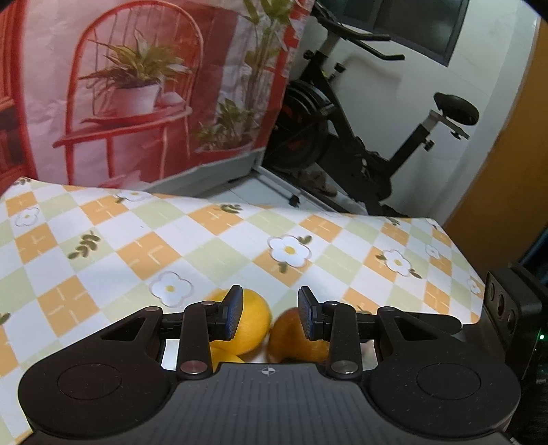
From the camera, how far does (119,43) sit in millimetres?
413

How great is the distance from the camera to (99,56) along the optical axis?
0.395 metres

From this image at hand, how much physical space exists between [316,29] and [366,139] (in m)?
0.654

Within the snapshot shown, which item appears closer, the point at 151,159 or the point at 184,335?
the point at 184,335

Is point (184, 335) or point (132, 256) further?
point (132, 256)

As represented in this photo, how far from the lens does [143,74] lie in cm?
53.1

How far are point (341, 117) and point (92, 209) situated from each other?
3.589ft

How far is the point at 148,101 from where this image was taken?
0.603 metres

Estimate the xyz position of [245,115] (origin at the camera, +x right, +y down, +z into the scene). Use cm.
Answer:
(-9.9, -47.9, 97.9)

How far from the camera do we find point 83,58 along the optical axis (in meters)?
0.362

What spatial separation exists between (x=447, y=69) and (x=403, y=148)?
56.1 cm

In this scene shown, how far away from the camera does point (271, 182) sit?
1.353 m

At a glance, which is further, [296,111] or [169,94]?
[296,111]

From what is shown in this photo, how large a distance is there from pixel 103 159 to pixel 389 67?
134.5 centimetres

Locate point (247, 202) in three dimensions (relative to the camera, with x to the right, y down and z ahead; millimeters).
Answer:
(-101, -138, 1215)

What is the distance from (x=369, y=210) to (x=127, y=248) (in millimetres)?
1158

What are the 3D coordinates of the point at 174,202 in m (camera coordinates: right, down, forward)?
(-0.134, -0.040, 0.345)

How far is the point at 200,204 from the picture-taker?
0.355 metres

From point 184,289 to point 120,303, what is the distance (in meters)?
0.069

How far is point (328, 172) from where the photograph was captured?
1.272m

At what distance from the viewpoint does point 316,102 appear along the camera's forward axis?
107.5 centimetres

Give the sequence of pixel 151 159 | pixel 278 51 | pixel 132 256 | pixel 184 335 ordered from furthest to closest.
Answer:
pixel 278 51
pixel 151 159
pixel 132 256
pixel 184 335

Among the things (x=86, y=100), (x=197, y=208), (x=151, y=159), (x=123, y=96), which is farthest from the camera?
(x=151, y=159)
